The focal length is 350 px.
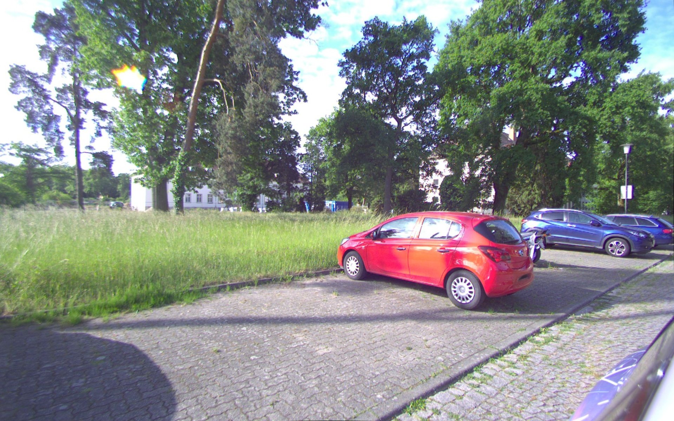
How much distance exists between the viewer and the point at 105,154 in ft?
118

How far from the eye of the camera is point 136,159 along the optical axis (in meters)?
25.3

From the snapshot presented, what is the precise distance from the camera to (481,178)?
1377 inches

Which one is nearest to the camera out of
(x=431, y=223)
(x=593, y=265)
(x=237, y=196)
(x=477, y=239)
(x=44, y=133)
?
(x=477, y=239)

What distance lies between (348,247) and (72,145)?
42599mm

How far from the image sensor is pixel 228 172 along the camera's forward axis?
71.7 feet

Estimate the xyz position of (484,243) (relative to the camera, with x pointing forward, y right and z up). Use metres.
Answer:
(5.41, 2.35, -0.55)

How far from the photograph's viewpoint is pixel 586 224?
42.0 feet

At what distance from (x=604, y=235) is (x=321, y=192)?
137ft

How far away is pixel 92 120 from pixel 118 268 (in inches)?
1603

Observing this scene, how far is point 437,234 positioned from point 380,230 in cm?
109

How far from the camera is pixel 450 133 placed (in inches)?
1061

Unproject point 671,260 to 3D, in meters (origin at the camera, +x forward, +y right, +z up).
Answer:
(11.47, 11.15, -1.71)

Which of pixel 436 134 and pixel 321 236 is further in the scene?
pixel 436 134

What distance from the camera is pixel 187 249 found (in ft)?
23.3

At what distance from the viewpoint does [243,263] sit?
23.7 feet

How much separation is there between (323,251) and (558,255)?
28.3 feet

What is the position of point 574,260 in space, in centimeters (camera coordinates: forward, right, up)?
(1062, 738, -157)

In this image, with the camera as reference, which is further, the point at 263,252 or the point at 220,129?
the point at 220,129

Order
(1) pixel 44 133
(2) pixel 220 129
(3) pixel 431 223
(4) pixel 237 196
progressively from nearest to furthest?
1. (3) pixel 431 223
2. (2) pixel 220 129
3. (1) pixel 44 133
4. (4) pixel 237 196

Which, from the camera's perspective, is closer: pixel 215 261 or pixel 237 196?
pixel 215 261

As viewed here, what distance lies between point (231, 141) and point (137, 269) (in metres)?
15.8

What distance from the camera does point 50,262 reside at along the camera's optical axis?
5.42 meters
